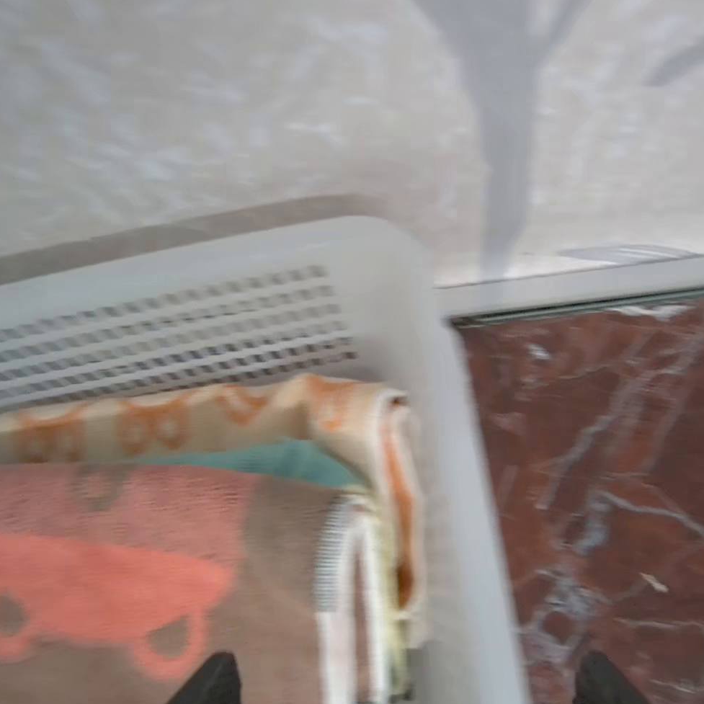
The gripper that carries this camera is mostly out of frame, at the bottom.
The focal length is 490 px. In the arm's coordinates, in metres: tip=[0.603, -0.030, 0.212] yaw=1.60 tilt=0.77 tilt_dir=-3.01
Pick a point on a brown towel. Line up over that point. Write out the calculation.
Brown towel: pixel (58, 585)
Where the gripper would land: (430, 616)
Offset right in the image ≈ -0.176 m
Offset up in the image ≈ 0.014 m
Image right, in the arm's axes = (cos(yaw), sin(yaw)) = (cos(1.60), sin(1.60)) = (-0.029, 1.000)
Image up, in the arm's axes = (-sin(yaw), cos(yaw)) = (-1.000, -0.029)
Move = offset right × image right + offset up × image up = -0.176 × (-0.029, 1.000) + 0.014 × (-1.000, -0.029) = (-0.009, -0.176) m
Goal = tip + move = (0.603, -0.030) + (-0.009, -0.176) = (0.594, -0.206) m
Length of the move = √((-0.009)² + (-0.176)²) = 0.176 m
Lined up before moving (within 0.02 m)? 0.176 ≥ 0.02, so no
